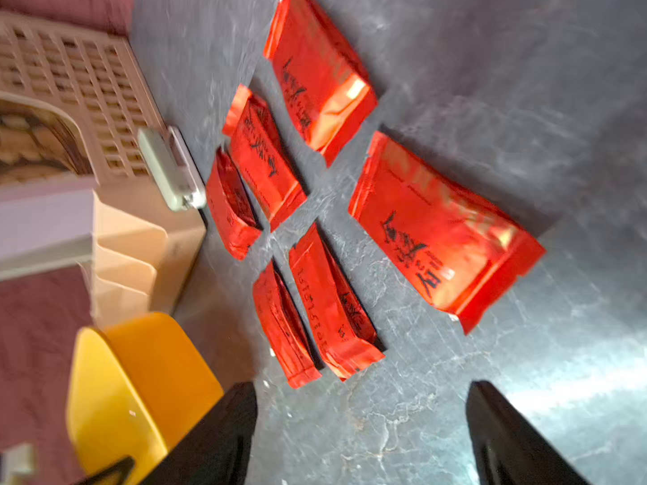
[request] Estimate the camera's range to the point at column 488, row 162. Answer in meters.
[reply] 0.135 meters.
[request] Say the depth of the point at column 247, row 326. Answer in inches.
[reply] 14.3 inches.
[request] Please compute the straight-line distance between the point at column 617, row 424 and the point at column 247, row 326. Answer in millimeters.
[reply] 324 millimeters.
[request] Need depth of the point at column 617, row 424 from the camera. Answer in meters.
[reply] 0.118 meters.
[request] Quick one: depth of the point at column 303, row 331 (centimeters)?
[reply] 27.6 centimeters.
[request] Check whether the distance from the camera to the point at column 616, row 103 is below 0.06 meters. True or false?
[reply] False.
